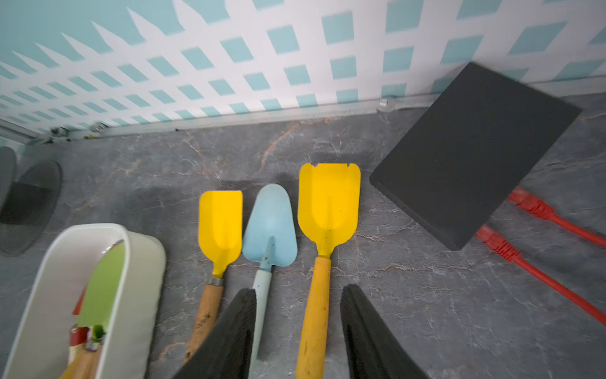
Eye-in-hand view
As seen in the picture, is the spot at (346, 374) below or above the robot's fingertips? Below
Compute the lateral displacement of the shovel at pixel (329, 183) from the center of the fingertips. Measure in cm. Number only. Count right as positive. +3.5
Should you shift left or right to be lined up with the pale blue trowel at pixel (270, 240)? left
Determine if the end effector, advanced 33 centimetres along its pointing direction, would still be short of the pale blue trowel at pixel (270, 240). No
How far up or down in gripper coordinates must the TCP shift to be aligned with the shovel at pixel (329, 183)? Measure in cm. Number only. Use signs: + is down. +2.4
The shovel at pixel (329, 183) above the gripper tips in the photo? Yes
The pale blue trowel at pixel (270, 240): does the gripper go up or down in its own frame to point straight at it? down
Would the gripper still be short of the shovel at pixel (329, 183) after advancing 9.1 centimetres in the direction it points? Yes
